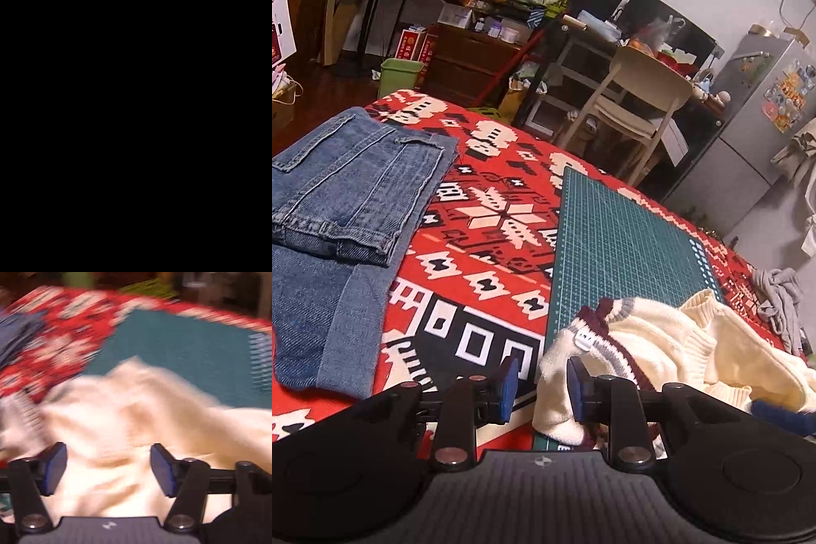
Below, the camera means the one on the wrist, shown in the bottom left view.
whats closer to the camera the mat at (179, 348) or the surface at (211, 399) the surface at (211, 399)
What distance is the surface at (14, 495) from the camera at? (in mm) 66 mm
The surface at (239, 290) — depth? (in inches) 58.3 in
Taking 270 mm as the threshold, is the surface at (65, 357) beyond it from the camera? yes
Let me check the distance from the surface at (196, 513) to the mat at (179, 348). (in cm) 38.3 cm
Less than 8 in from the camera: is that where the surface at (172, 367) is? no
